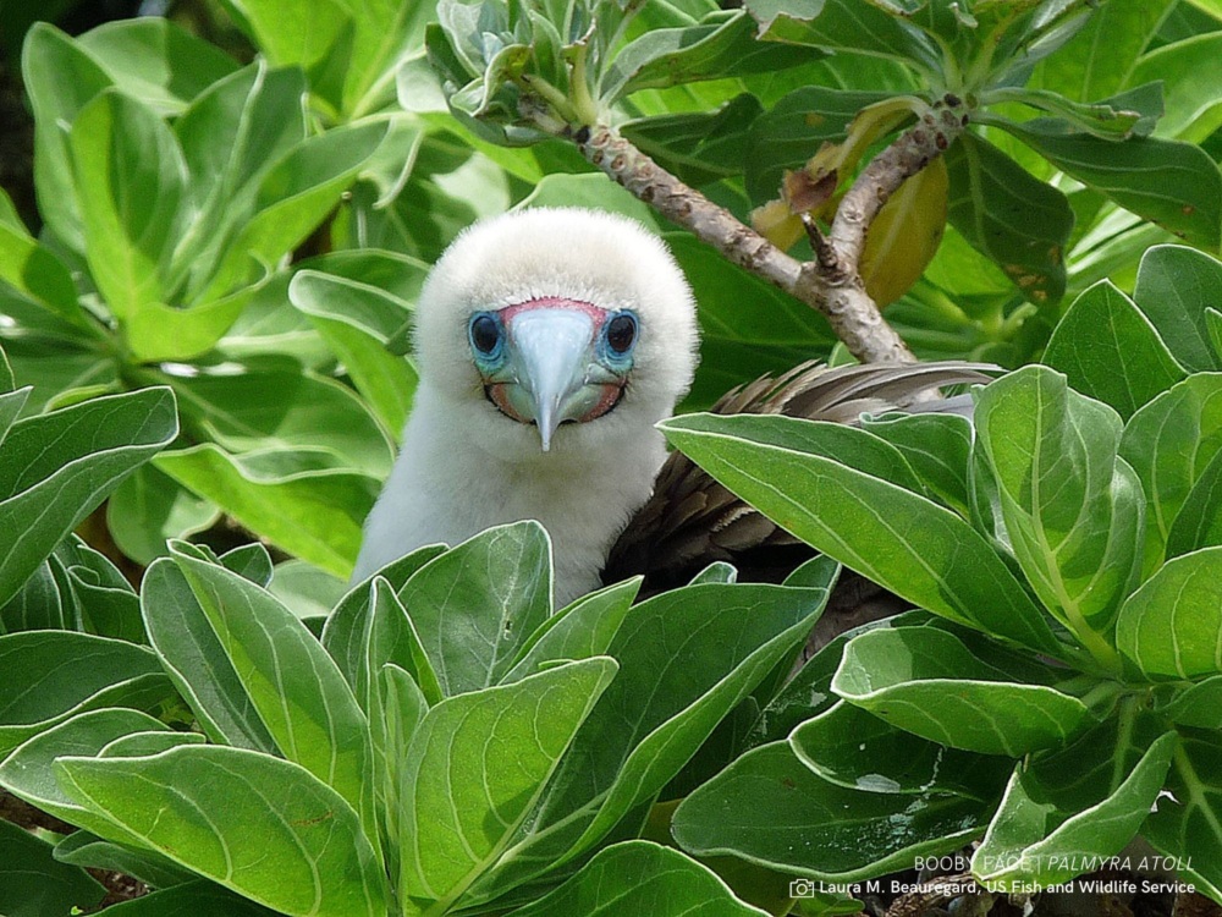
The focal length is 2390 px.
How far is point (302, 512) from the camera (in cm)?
95.9
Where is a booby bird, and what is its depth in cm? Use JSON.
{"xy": [578, 404], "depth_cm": 92.0}
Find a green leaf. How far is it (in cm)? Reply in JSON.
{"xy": [865, 522], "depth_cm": 64.5}
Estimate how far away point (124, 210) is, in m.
1.017
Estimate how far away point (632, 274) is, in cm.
93.3
